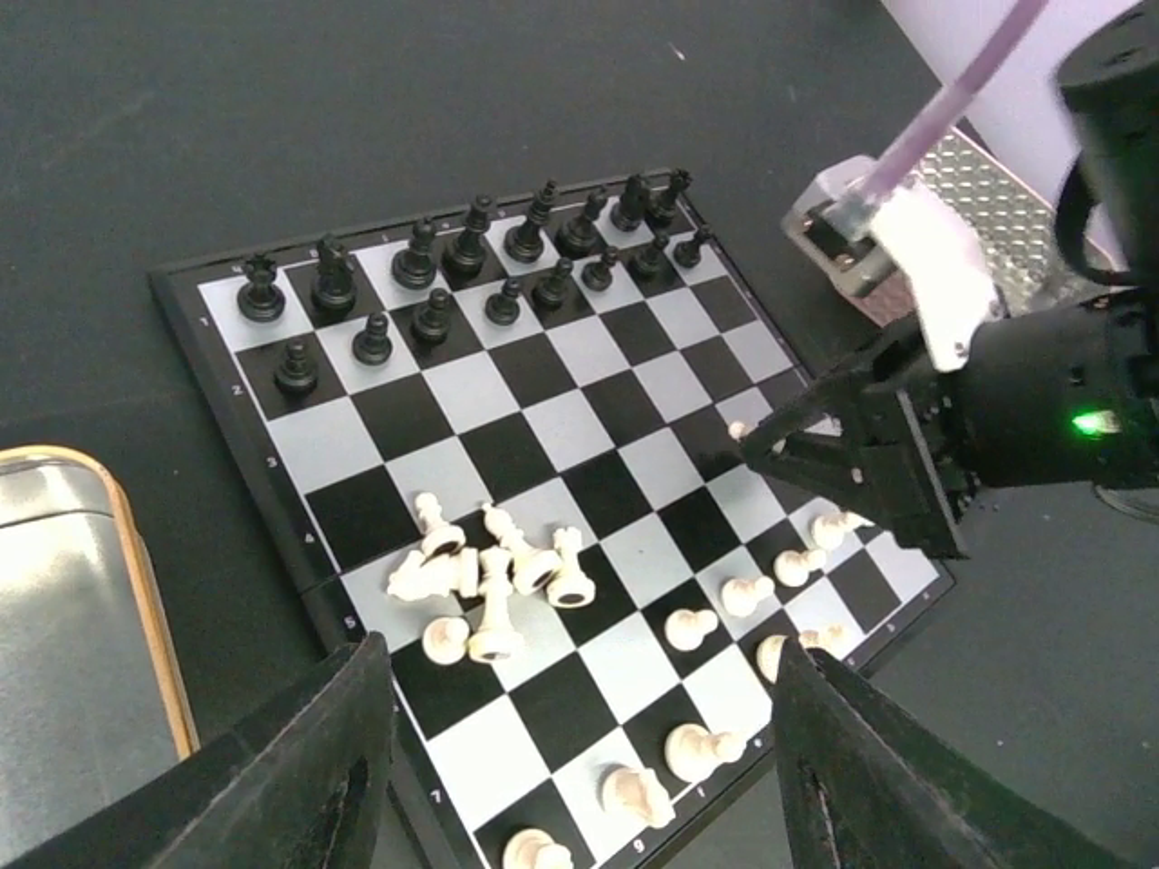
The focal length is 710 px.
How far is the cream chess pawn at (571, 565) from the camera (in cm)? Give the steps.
Real span: about 3.0 cm
Edges: (571, 527), (571, 607)
Span in the image = 607 - 527 = 80 px
Distance = focal length * real span / span in the image = 710 * 3.0 / 80 = 26.6 cm
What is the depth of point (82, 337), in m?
0.26
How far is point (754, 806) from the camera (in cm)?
27.9
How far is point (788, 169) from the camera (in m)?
0.49
